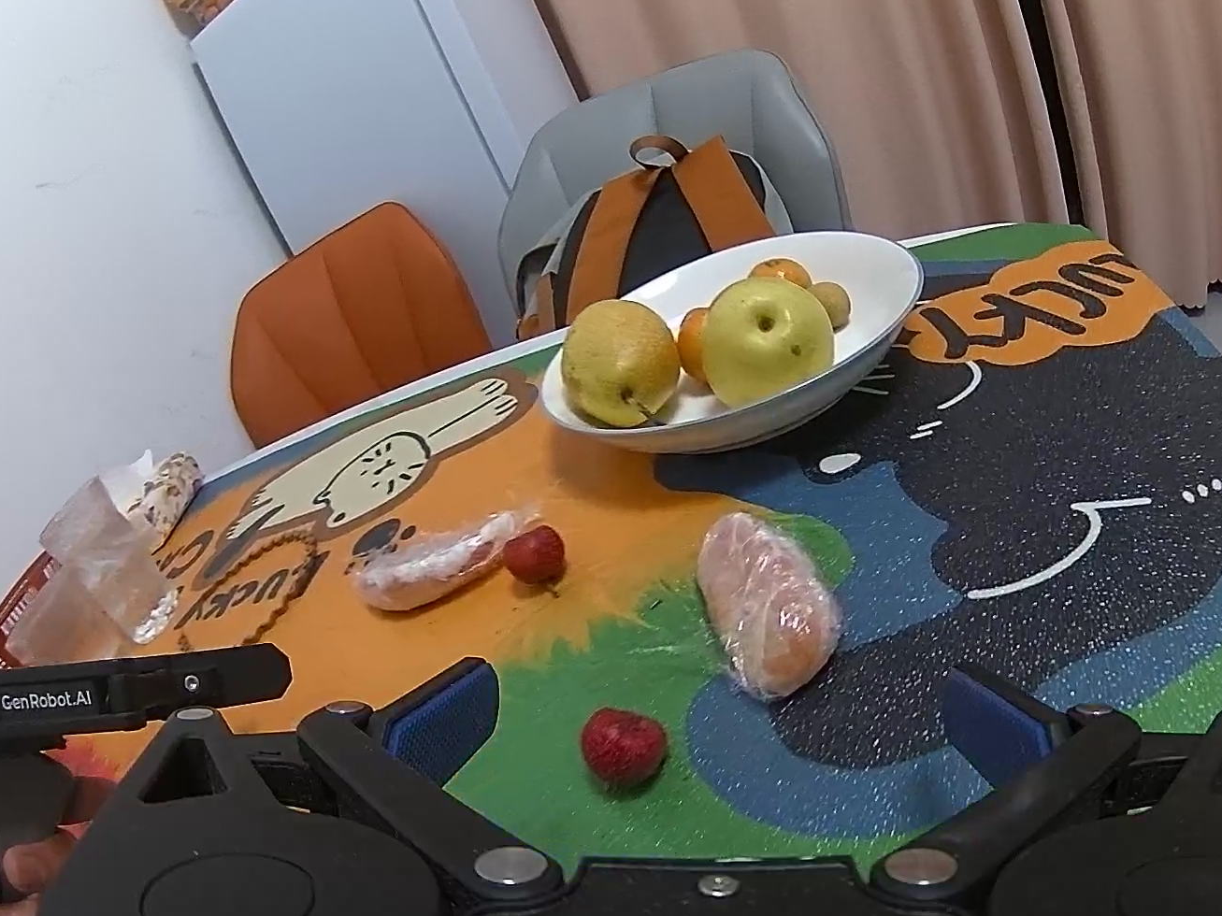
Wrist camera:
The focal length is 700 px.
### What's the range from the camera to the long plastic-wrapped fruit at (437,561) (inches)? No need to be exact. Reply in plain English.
The estimated depth of the long plastic-wrapped fruit at (437,561) from the camera is 12 inches.

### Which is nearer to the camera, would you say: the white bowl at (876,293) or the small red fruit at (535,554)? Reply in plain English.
The nearer to the camera, of the white bowl at (876,293) and the small red fruit at (535,554), is the small red fruit.

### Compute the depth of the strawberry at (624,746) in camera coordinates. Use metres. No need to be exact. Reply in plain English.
Measured from the camera, the strawberry at (624,746) is 0.19 metres away.

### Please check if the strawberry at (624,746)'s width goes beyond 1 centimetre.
Yep.

